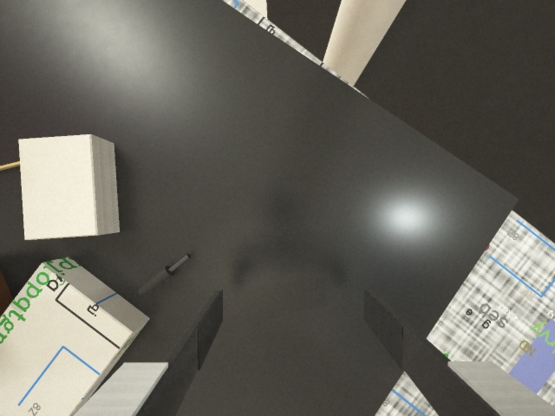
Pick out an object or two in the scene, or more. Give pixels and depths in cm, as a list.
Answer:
- box (68,186): 14.6 cm

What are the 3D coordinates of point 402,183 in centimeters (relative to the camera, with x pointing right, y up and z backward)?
(9.4, 1.9, -16.7)

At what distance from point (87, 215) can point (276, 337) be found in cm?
15.6

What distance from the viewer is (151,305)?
0.167 metres

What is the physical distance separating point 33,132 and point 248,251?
0.610 ft

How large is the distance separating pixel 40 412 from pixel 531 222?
3.422 ft

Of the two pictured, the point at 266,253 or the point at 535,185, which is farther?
the point at 535,185

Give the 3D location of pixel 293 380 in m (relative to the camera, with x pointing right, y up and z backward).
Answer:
(0.012, -0.130, -0.167)

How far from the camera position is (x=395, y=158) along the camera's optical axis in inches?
6.60

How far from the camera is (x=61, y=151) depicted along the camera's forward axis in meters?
0.146

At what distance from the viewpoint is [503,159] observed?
539mm

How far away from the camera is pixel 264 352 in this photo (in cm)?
16.7

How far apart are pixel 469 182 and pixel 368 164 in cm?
7.7

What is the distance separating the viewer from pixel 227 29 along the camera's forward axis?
6.63 inches

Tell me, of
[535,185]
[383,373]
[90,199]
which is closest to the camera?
[90,199]

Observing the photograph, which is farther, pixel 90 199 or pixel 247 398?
pixel 247 398

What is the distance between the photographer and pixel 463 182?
6.59 inches

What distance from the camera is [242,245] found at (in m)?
0.167
